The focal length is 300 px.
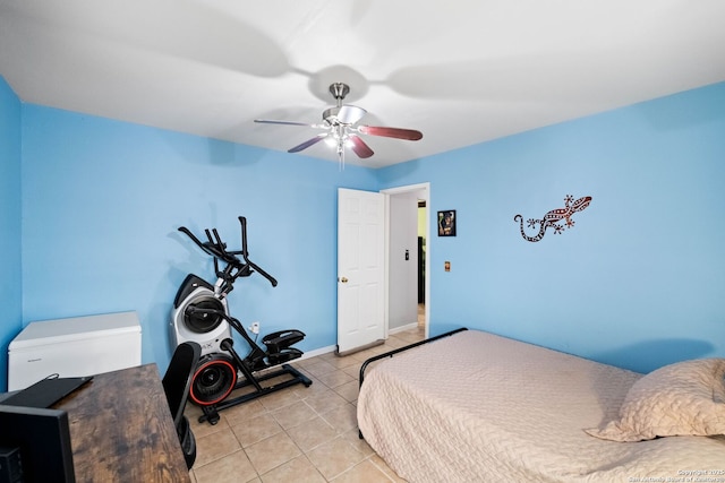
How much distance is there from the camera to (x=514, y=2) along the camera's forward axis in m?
1.29

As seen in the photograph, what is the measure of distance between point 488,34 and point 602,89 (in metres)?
1.16

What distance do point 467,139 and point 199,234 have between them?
9.40 ft

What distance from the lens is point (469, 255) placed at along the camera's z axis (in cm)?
334

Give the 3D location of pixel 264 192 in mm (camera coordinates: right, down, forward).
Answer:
(-1098, -546, 3371)

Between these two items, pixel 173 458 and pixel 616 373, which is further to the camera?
pixel 616 373

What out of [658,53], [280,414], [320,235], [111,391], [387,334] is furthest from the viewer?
[387,334]

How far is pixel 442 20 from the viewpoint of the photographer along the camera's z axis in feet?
4.57

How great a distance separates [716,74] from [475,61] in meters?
1.56

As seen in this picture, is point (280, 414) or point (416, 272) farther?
point (416, 272)

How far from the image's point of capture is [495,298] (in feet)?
10.2

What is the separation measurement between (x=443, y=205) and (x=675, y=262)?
6.59ft

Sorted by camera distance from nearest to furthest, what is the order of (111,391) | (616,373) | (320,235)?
(111,391) → (616,373) → (320,235)

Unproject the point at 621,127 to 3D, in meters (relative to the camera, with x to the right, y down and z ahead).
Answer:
(2.00, -0.89, 2.33)

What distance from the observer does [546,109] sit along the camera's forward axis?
2363 mm

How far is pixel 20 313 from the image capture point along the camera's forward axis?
220 cm

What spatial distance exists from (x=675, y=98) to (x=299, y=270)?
11.8 ft

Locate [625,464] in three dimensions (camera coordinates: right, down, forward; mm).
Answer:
(1065, 902, 1217)

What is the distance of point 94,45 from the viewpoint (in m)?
1.57

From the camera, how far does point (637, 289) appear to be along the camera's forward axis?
228 centimetres

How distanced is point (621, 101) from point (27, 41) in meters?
3.68

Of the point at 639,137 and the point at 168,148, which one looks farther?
the point at 168,148

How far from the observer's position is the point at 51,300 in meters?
2.33
